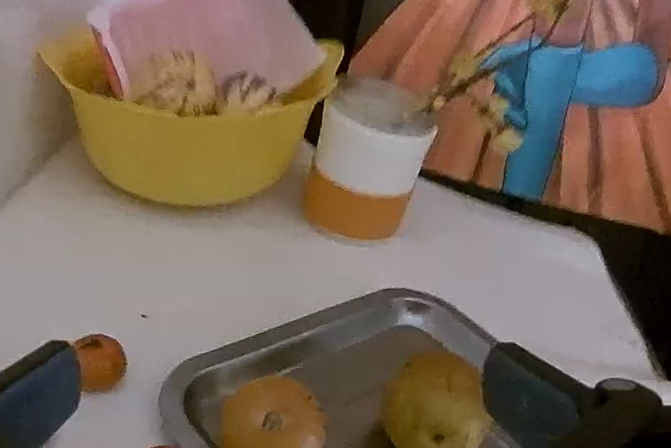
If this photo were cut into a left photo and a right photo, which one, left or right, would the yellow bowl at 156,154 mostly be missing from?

Right.

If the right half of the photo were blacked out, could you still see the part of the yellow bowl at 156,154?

Yes.

